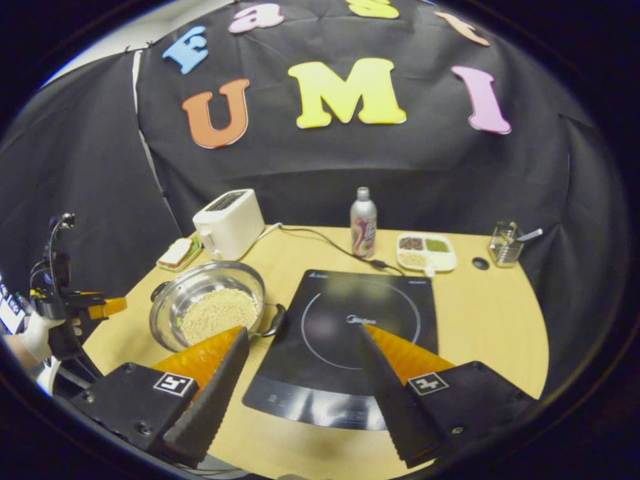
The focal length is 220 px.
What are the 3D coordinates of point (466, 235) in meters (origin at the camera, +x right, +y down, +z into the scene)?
(0.470, -0.020, 0.588)

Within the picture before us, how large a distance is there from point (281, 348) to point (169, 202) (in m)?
1.029

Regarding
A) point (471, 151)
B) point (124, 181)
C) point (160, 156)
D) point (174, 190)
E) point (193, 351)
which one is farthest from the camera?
point (174, 190)

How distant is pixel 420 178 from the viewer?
0.654 metres

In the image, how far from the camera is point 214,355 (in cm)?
9.4

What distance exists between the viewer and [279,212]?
2.861ft

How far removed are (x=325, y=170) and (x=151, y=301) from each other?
76.0 centimetres

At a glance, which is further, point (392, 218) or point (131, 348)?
point (392, 218)

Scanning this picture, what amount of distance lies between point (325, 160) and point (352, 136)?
13.5 cm

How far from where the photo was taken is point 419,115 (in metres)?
0.533

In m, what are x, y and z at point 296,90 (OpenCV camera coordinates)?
(-0.064, -0.577, 0.576)

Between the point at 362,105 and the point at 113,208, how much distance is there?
1.064 metres

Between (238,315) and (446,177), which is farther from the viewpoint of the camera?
(446,177)

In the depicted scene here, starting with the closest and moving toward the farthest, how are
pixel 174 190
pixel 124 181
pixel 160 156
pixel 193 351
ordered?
1. pixel 193 351
2. pixel 124 181
3. pixel 160 156
4. pixel 174 190

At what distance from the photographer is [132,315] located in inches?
18.12

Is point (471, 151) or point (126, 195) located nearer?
point (471, 151)

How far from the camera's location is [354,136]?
638 millimetres

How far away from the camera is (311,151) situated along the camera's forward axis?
0.702m

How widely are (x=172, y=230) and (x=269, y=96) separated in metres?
0.859

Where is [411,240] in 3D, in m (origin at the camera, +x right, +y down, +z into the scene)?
(0.267, 0.000, 0.603)

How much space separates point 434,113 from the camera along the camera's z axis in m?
0.510

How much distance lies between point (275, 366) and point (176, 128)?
1.059 metres

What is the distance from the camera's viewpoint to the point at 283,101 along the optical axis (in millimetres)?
607
